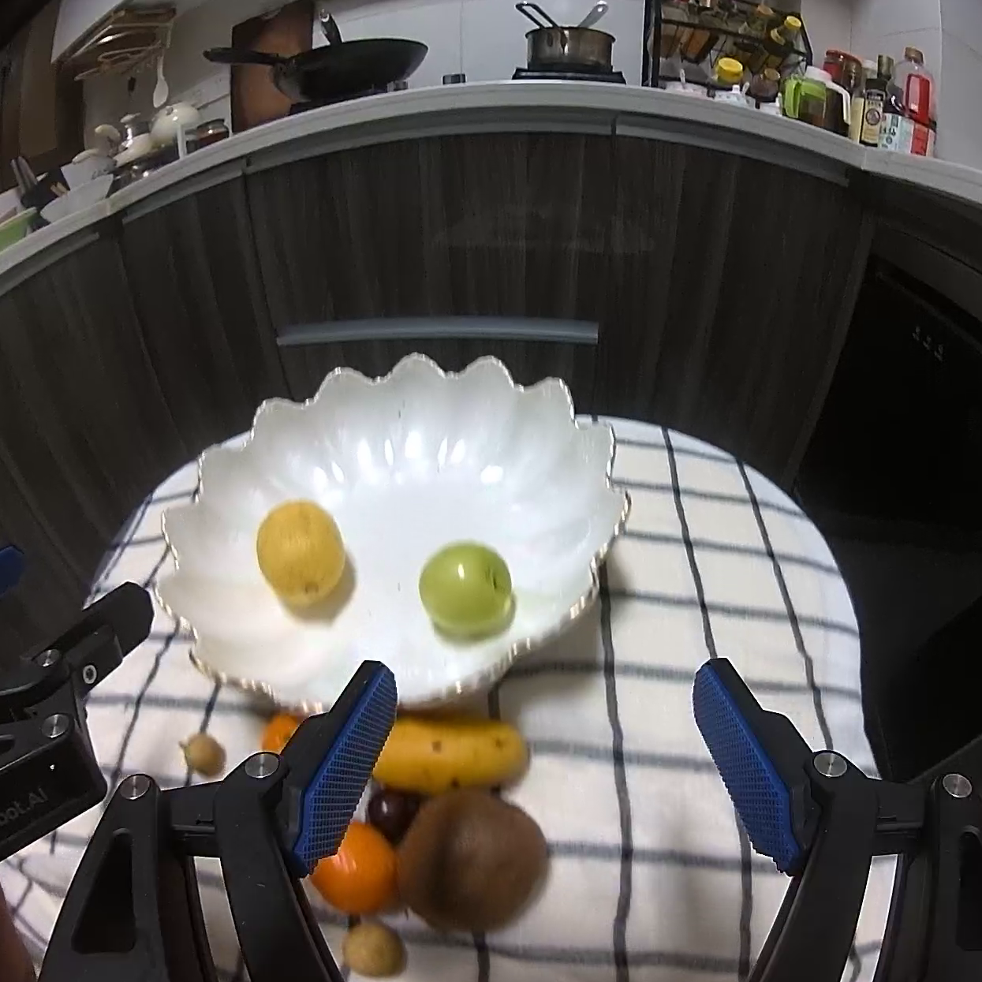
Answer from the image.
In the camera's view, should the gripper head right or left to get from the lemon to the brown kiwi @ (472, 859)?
Right.

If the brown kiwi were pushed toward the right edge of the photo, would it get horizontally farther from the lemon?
Yes.

